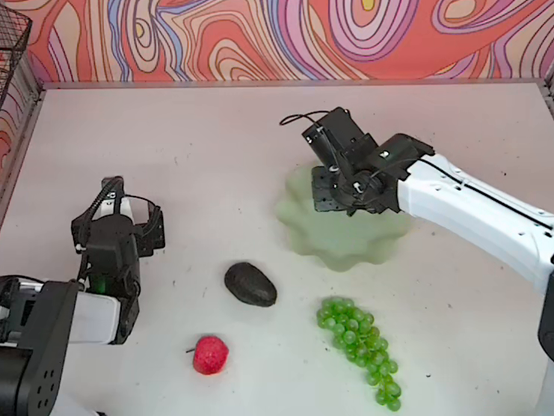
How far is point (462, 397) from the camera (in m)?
0.817
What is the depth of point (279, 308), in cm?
90.4
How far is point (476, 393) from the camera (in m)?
0.827
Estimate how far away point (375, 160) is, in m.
0.626
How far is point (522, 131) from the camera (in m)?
1.169
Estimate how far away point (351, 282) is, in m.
0.928
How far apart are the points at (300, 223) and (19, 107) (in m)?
0.700
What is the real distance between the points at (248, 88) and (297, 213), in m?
0.374
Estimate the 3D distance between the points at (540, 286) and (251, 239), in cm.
56.5
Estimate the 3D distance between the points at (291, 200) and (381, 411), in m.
0.368
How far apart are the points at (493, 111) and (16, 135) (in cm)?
104.7
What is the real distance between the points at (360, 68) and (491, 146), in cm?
33.3
